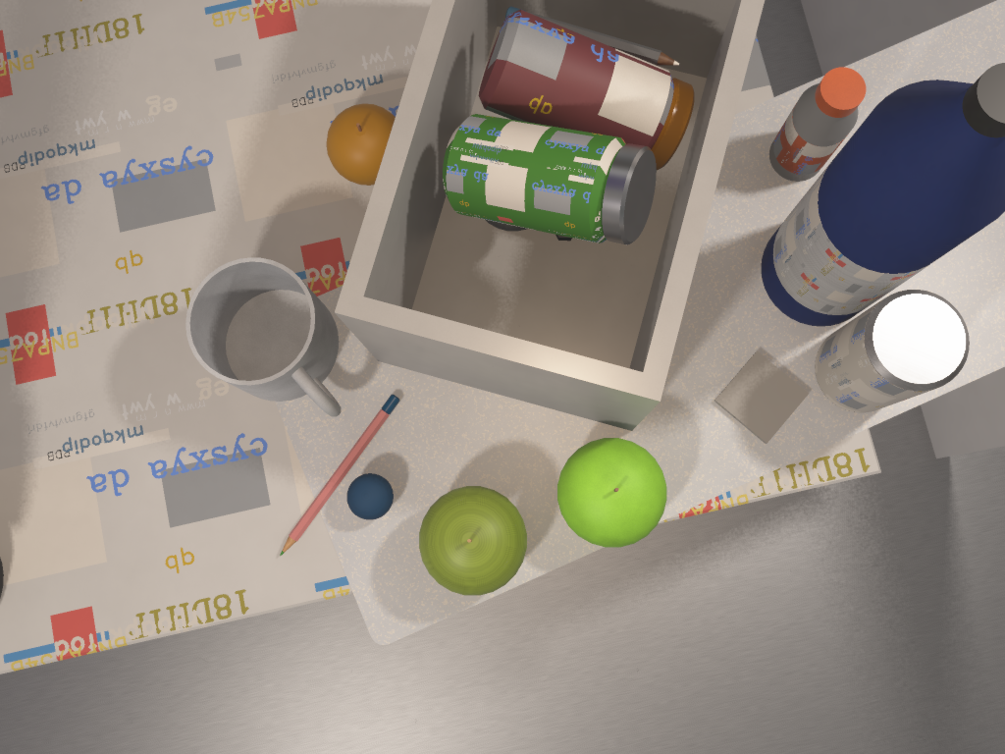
Tell me which of the can near [893, 351] and the mug near [264, 332] sits nearer to the lens.
A. the mug
B. the can
Answer: B
Is the bottle near [818, 125] less than 130 cm from the camera?
A. Yes
B. No
Answer: A
Which of these is closer to the viewer: the spot at pixel [475, 100] or the spot at pixel [586, 137]?
A. the spot at pixel [475, 100]
B. the spot at pixel [586, 137]
Answer: B
Of the spot at pixel [553, 245] and the jar near [550, 179], which is a longer way from the camera?
A. the spot at pixel [553, 245]
B. the jar near [550, 179]
Answer: A
Can you tell how much farther the camera is from the spot at pixel [707, 520] than from the spot at pixel [619, 316]?
A. 125 cm
B. 238 cm
C. 34 cm
D. 65 cm
Answer: D
i need the depth for the spot at pixel [733, 742]
A. 137 cm
B. 67 cm
Answer: A
distance camera the spot at pixel [579, 282]
A. 150 cm
B. 77 cm
C. 107 cm
Answer: B
